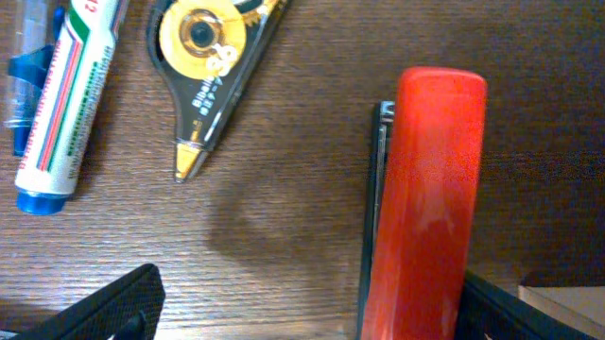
**Distance the end effector must still advance to draw even with the white marker? Report lengths in cm. Roughly is fine. Tell me briefly.**
It's 3 centimetres.

**Please find the distance between the tape dispenser and the gripper's fingertips. Report lengths in cm. Roughly is fine. Tell me briefly.**
It measures 8 centimetres.

**how far should the hand go to the side and up or down to be in front of the white marker
Report lengths in cm. Roughly is fine. Tell me briefly.**
The offset is 8 centimetres left and 5 centimetres up.

**Nearer to the end effector: the red stapler or the blue pen? Tell me briefly.**
It's the red stapler that's closer.

